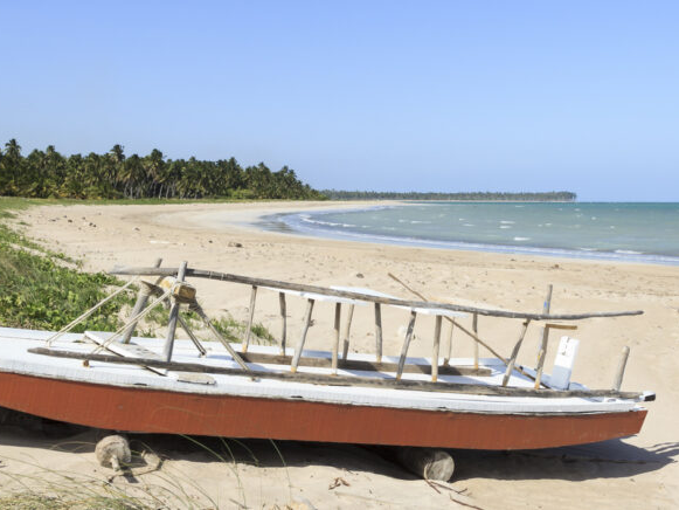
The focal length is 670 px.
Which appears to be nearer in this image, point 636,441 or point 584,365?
point 636,441

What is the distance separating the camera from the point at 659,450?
310 inches

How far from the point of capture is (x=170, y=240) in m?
27.5

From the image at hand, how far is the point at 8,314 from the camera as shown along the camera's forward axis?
324 inches

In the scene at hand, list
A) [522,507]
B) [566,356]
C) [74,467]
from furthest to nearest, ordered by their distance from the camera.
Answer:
[566,356], [522,507], [74,467]

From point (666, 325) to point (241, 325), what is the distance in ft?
27.5

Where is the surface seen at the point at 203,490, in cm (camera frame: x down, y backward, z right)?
(179, -506, -103)

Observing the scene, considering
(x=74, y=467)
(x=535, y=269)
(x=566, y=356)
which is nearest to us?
(x=74, y=467)

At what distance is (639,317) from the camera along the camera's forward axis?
13730 millimetres

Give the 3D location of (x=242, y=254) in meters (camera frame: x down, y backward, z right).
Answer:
(-0.02, -21.66, -3.14)

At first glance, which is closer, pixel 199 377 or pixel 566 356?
pixel 199 377

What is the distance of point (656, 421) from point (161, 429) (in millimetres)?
6573

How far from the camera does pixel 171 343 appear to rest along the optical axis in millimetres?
5791

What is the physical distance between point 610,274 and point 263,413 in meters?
20.2

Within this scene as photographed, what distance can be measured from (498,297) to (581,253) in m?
19.1

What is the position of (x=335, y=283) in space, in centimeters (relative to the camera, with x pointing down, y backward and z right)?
(70, -1634, -9)

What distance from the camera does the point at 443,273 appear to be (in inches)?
800

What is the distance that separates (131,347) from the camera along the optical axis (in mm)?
6382

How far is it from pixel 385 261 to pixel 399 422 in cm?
1783

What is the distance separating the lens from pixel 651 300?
1696cm

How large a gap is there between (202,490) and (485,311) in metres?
3.12

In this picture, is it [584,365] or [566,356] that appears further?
[584,365]

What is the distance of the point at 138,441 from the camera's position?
5.67 metres
